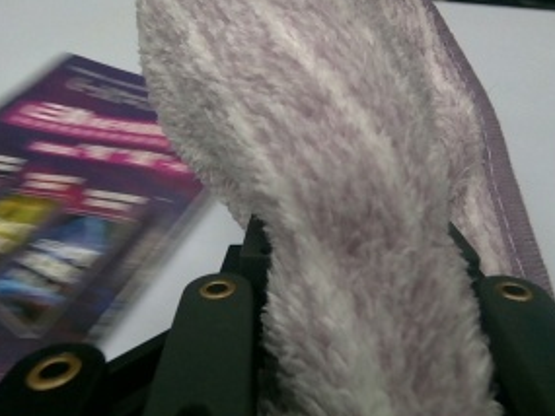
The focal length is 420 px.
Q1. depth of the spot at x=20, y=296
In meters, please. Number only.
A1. 0.205

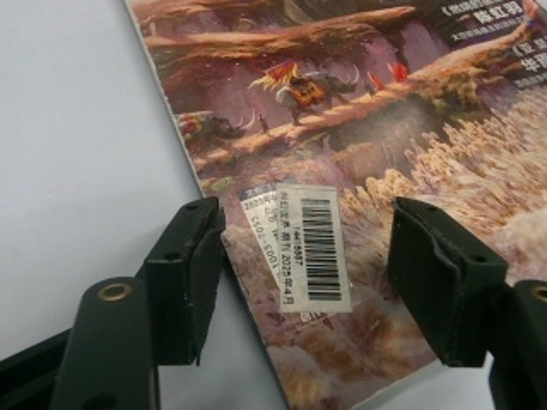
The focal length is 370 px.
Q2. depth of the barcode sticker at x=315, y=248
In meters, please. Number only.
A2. 0.097

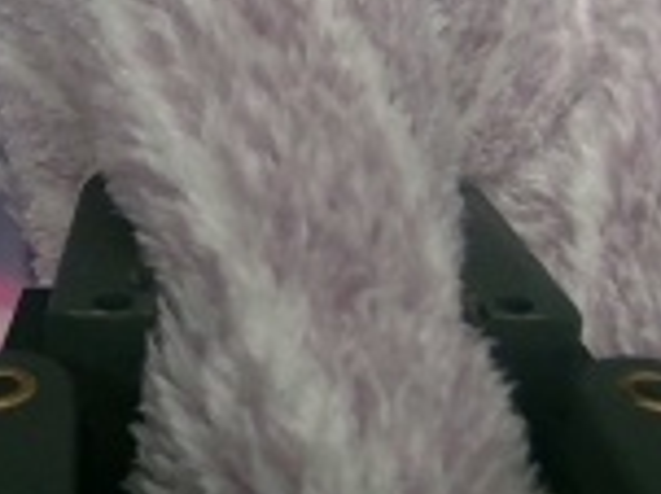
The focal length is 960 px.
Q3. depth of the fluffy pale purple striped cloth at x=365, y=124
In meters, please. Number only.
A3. 0.089

